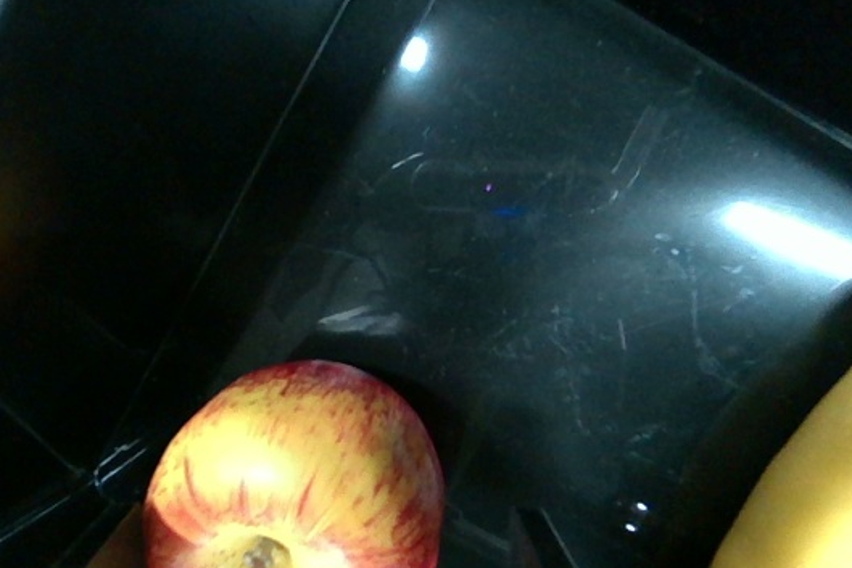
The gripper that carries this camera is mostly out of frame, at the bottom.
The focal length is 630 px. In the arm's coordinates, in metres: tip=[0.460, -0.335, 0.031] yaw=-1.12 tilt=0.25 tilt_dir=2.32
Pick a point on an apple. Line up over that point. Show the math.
Apple: pixel (293, 514)
Going straight down, the gripper lands at: (326, 546)
Offset right in the image ≈ 0.004 m
Offset up in the image ≈ 0.026 m
Image right, in the arm's axes = (cos(yaw), sin(yaw)) = (cos(-1.12), sin(-1.12)) = (0.436, -0.900)
Image up, in the arm's axes = (-sin(yaw), cos(yaw)) = (0.900, 0.436)
Move = offset right · image right + offset up · image up = 0.004 · (0.436, -0.900) + 0.026 · (0.900, 0.436) = (0.025, 0.008) m
Target = tip + move = (0.460, -0.335) + (0.025, 0.008) = (0.485, -0.327) m
Distance to move = √(0.025² + 0.008²) = 0.026 m
Lined up already (within 0.02 m)? 0.026 ≥ 0.02, so no
